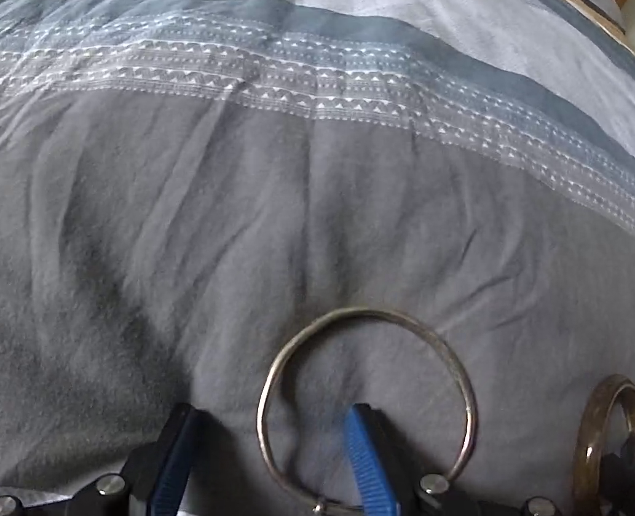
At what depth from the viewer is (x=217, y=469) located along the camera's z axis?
8.5cm

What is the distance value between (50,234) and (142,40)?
11.2cm

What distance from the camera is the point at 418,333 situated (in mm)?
113

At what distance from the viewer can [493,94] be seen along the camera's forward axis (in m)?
0.192

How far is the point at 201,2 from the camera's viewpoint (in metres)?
0.175

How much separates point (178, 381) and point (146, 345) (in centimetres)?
1.3

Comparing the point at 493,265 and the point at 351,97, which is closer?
the point at 493,265

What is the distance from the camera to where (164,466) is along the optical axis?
0.228ft

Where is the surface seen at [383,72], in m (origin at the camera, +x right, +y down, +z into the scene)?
(0.034, -0.092, 0.169)

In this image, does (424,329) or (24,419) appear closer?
(24,419)

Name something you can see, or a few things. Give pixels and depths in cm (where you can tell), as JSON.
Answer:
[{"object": "bed", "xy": [95, 245], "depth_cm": 10.0}, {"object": "thin silver bangle", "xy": [452, 368]}]

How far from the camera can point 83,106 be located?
4.81 inches

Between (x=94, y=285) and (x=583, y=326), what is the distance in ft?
0.603

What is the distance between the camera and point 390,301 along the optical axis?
115 millimetres

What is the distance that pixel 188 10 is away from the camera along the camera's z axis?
0.553ft

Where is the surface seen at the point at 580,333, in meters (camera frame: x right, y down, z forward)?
(0.113, 0.027, 0.130)

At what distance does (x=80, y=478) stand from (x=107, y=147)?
10.8 centimetres

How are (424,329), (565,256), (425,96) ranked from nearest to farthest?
(424,329) → (565,256) → (425,96)
